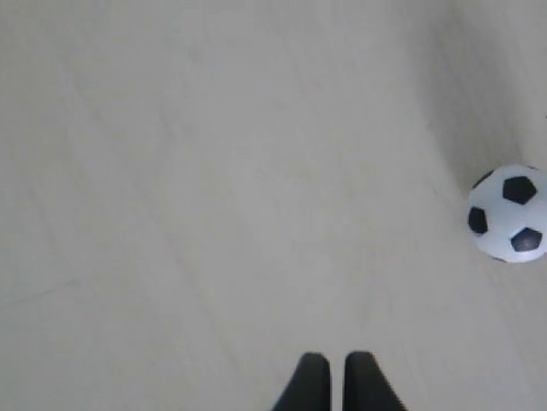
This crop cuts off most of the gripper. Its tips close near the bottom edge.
<question>In the eye-in-hand camera, how far vertically is the soccer ball from the gripper's approach line?</question>
<answer>A correction of 0.020 meters up.</answer>
<question>Tell me if the soccer ball is further right than the fingers.</question>
<answer>Yes.</answer>
<question>How much does the wrist need to advance for the fingertips to be even with the soccer ball?</question>
<answer>Approximately 0.076 meters.</answer>
